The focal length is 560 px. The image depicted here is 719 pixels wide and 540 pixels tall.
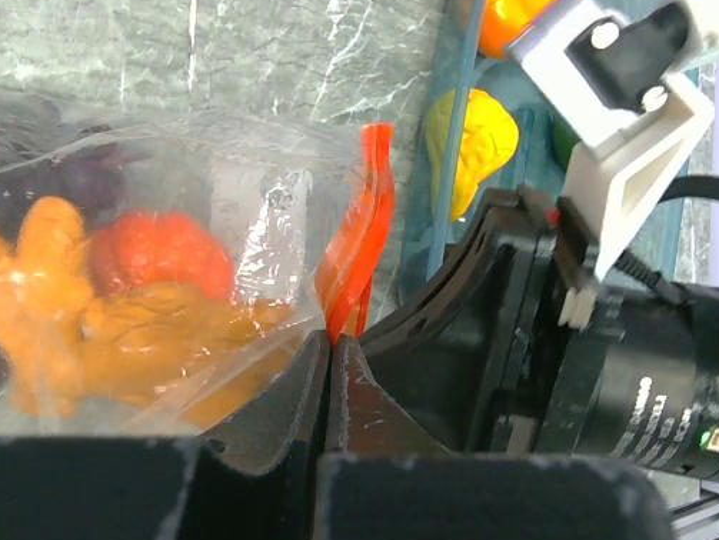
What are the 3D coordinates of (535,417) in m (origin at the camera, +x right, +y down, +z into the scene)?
(0.050, 0.042, 0.157)

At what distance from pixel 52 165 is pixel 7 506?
29.0 centimetres

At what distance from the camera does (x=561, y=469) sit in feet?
0.106

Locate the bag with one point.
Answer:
(175, 205)

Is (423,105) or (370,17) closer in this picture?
(370,17)

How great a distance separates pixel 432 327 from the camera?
16.6 centimetres

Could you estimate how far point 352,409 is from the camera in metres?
0.092

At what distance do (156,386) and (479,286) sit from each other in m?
0.162

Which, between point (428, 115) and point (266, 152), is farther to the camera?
point (428, 115)

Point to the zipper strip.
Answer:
(363, 226)

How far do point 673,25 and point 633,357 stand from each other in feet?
0.284

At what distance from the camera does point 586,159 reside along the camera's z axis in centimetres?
15.8

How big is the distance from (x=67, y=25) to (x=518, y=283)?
26.9cm

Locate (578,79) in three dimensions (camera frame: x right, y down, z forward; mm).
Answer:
(55, -48, 141)

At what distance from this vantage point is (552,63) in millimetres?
141

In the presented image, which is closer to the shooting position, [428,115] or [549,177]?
[428,115]

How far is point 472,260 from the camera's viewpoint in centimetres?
16.3

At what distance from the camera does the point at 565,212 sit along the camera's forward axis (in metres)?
0.169

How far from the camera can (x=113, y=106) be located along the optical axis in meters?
0.299
